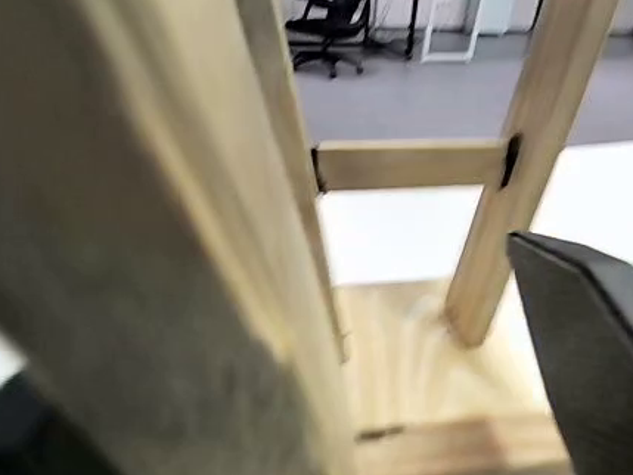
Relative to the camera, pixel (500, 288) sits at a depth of 0.264 meters.
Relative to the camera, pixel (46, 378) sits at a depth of 0.055 meters.
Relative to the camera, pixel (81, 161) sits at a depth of 0.044 meters.
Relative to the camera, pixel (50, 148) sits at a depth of 0.044 meters.
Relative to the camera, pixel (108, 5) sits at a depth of 0.041 meters.
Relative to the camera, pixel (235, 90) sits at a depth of 0.075 meters.
